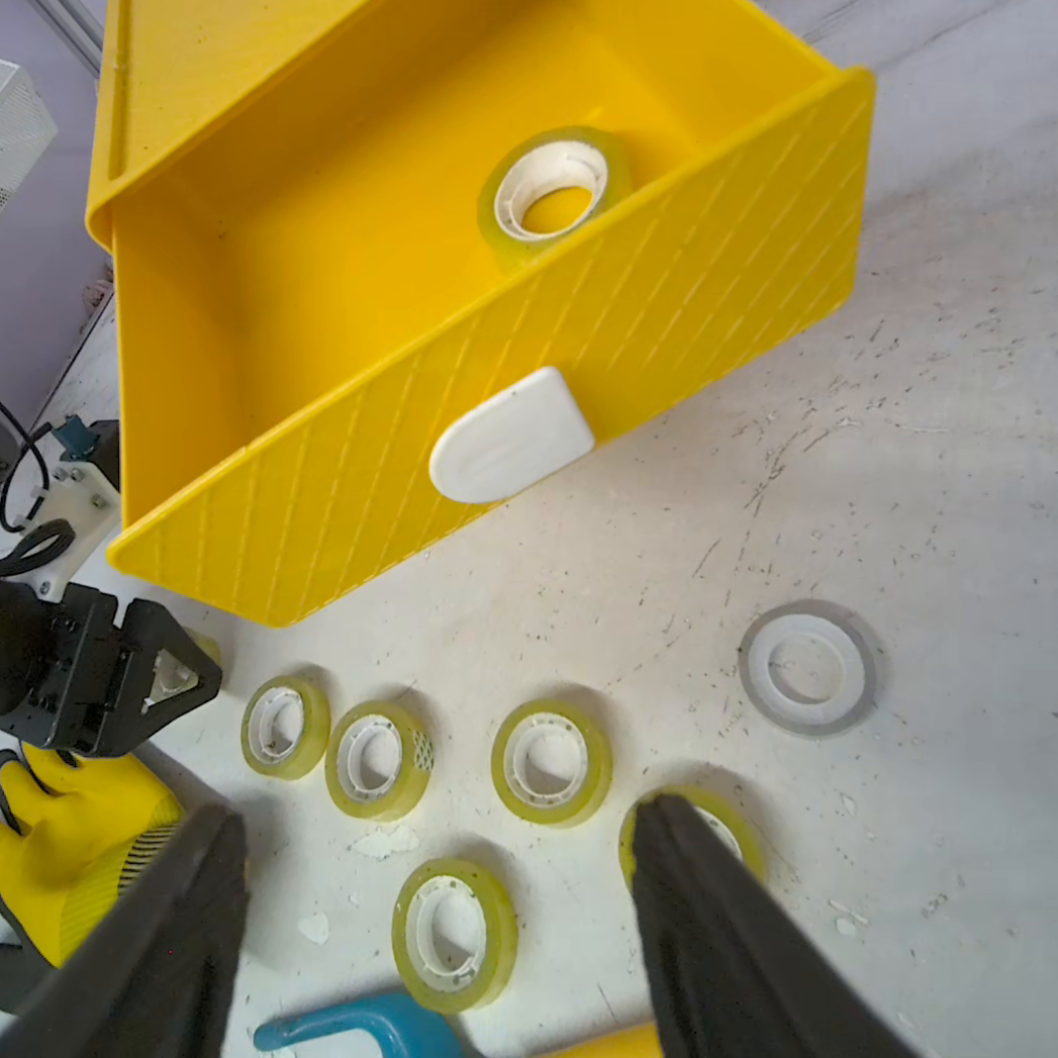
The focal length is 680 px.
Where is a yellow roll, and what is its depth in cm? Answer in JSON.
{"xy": [454, 960], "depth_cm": 27.7}
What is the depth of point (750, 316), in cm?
16.3
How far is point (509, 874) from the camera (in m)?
0.28
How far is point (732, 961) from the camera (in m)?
0.07
